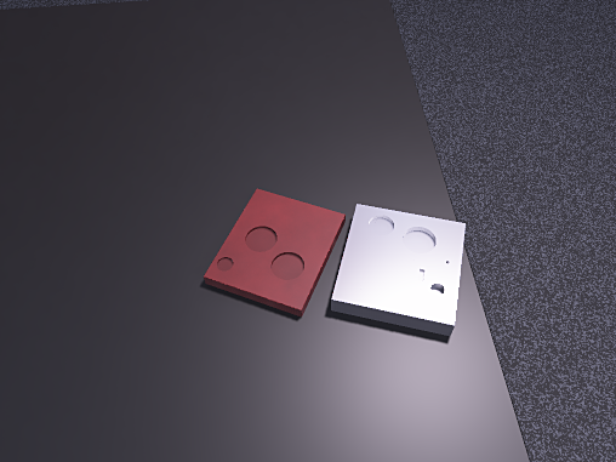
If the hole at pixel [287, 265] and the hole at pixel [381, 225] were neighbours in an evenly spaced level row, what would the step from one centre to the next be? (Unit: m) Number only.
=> 0.13
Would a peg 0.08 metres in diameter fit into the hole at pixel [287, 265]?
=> No
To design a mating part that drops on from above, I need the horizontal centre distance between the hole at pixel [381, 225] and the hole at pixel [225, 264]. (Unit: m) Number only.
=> 0.20
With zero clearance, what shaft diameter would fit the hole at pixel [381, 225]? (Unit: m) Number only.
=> 0.03
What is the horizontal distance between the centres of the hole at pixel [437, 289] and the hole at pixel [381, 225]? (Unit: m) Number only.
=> 0.11
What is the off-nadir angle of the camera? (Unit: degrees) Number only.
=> 37
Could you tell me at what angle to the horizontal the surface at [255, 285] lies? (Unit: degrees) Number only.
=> 0
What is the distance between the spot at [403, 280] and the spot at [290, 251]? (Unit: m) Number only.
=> 0.14
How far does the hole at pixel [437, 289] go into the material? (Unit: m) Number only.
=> 0.01
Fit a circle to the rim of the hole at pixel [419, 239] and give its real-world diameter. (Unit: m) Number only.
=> 0.04
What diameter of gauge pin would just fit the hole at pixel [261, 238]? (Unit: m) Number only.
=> 0.04
